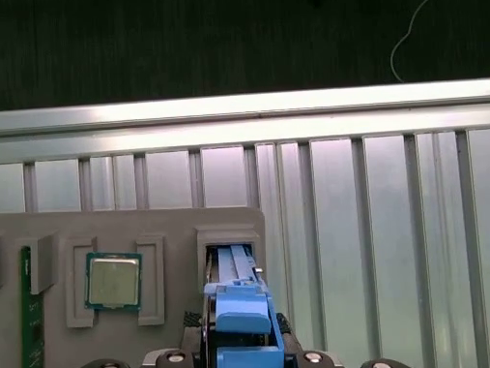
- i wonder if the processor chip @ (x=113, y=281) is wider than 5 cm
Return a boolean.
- false
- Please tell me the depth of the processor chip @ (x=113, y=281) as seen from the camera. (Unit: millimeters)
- 252 mm
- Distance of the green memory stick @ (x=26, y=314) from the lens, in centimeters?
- 24.2 cm
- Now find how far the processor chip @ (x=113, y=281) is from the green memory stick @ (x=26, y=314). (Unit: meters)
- 0.058 m
